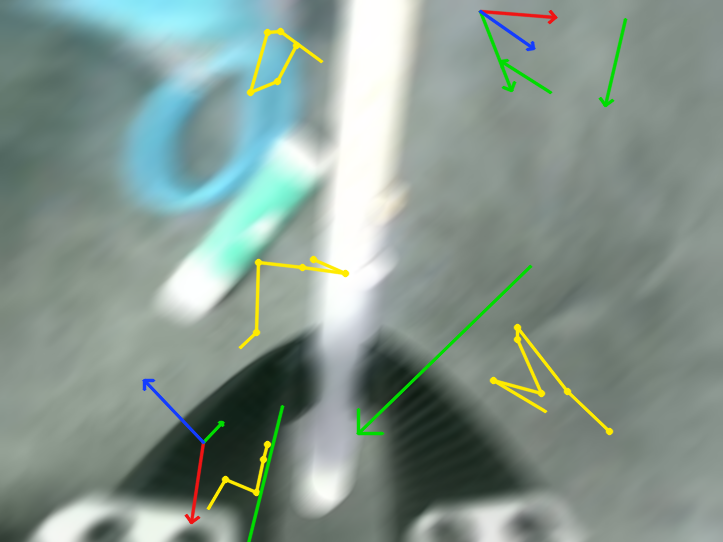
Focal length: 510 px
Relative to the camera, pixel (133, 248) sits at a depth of 208 mm.
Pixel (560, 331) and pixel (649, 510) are 105 mm apart.
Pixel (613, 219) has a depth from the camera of 218 mm.
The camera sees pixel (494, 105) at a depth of 205 mm.
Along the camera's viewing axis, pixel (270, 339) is 220 mm out.
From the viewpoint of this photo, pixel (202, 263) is 194 mm away.
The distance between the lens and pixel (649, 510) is 247 mm.
